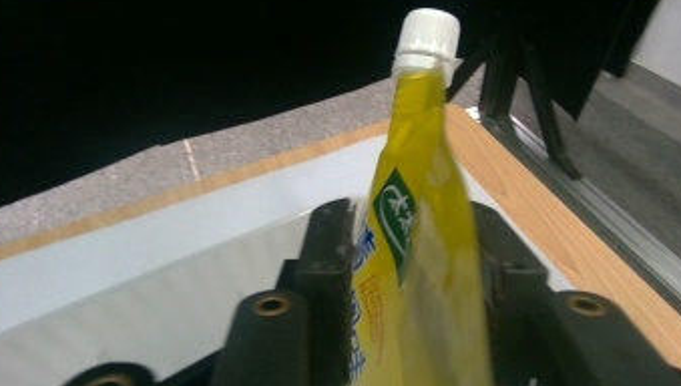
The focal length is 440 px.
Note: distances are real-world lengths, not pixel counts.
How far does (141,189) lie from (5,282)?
1.051 m

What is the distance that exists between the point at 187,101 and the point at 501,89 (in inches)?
36.71

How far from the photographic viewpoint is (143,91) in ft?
3.625

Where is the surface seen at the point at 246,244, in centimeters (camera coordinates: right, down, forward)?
(-5.1, 2.8, 23.8)

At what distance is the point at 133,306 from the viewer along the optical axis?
228 mm

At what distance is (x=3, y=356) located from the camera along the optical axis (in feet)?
0.693

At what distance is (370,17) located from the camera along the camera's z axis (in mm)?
1219

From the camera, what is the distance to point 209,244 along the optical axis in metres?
0.357

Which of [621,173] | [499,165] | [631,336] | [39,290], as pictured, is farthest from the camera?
[621,173]

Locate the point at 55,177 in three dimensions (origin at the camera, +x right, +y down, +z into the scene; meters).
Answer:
(-0.739, -0.038, 1.163)

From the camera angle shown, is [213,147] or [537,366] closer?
[537,366]

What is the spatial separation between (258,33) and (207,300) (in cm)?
100.0

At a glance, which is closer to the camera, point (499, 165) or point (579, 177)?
point (499, 165)

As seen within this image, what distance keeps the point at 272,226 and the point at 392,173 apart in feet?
0.503

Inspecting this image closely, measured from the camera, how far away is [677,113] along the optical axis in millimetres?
1369

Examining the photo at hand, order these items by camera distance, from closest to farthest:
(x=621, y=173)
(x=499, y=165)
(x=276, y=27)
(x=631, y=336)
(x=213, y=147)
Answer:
(x=631, y=336)
(x=499, y=165)
(x=276, y=27)
(x=621, y=173)
(x=213, y=147)

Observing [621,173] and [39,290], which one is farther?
[621,173]

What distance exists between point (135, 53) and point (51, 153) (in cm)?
34.0

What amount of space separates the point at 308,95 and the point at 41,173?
72.9 centimetres

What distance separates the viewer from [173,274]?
22.8cm

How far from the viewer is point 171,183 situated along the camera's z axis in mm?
1336

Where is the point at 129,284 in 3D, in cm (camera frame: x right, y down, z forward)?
(-10.6, 4.6, 22.2)

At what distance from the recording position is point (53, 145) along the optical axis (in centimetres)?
110.2
